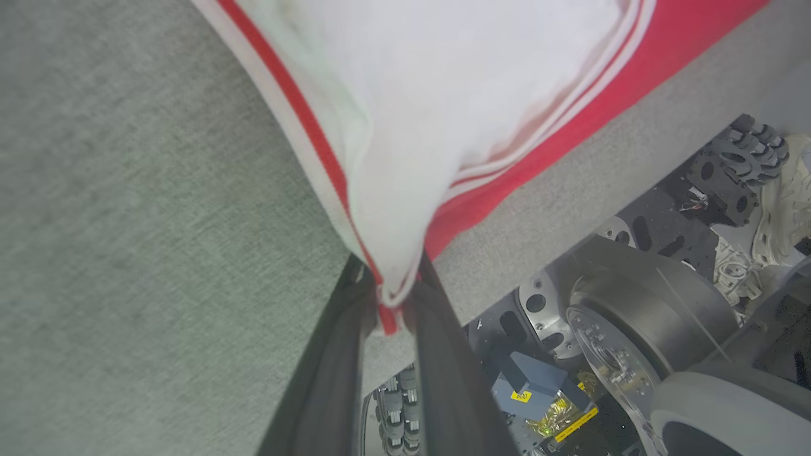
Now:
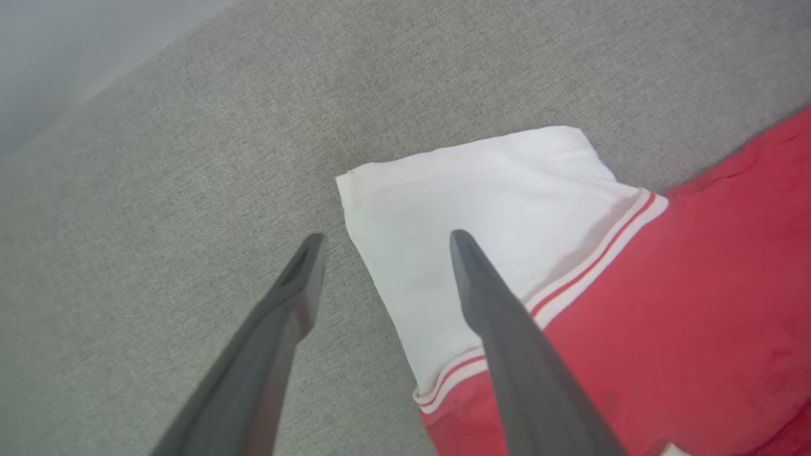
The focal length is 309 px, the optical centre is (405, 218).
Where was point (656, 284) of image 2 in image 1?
out of view
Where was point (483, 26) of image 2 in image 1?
out of view
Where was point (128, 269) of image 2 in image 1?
out of view
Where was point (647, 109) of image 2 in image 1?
out of view
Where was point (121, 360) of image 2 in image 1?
out of view
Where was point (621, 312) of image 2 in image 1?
out of view
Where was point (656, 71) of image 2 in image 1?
out of view
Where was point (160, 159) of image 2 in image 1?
out of view
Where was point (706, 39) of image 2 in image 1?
out of view
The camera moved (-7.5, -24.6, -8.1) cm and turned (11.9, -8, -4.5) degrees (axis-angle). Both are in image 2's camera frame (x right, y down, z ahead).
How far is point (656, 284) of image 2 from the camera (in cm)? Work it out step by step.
In image 1: out of view, so can't triangulate
Depth by eye ≈ 17.0 cm
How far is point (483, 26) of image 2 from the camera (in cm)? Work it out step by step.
In image 1: out of view, so can't triangulate
Depth by eye ≈ 17.0 cm
